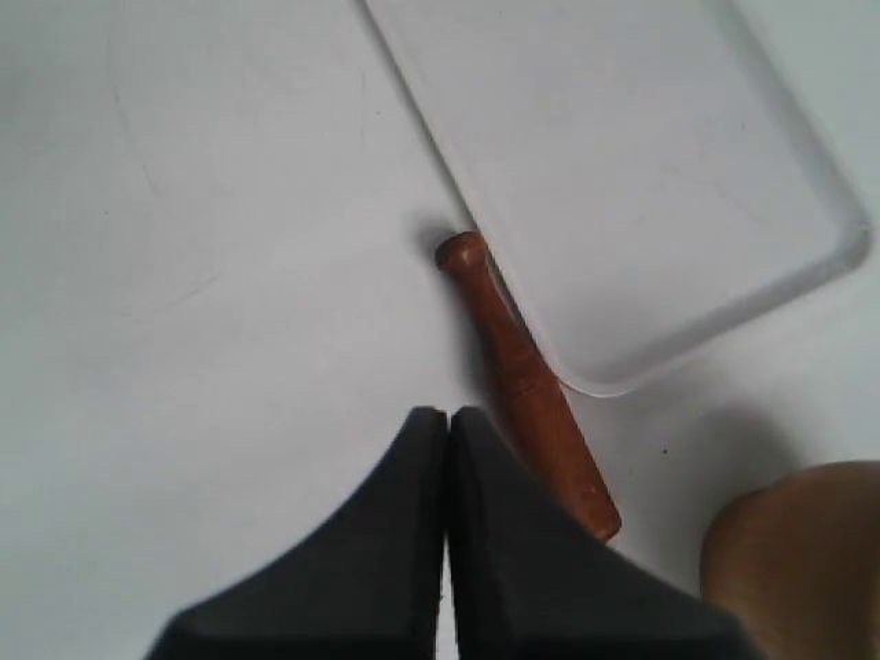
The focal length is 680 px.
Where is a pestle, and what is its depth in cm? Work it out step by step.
Pixel: (525, 387)
Edge pixels: (494, 404), (555, 376)
Size in pixels = sqrt((555 - 494)**2 + (404 - 376)**2) = 67 px
Physical size ~ 3.0 cm
Distance = focal length * physical size / size in pixels = 680 * 3.0 / 67 = 30.4 cm
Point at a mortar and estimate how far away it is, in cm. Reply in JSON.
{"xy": [805, 564], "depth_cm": 23.6}
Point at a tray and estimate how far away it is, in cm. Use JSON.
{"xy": [619, 165], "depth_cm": 36.1}
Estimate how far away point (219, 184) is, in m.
0.326
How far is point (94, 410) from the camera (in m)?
0.297
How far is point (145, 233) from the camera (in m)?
0.317
